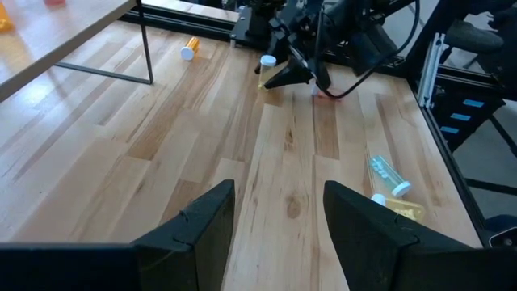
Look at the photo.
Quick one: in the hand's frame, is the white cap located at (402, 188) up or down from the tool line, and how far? Shift 11.7 cm down.
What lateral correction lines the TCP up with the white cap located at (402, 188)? 18.2 cm right, more or less.
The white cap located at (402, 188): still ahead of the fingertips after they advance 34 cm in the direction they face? nope
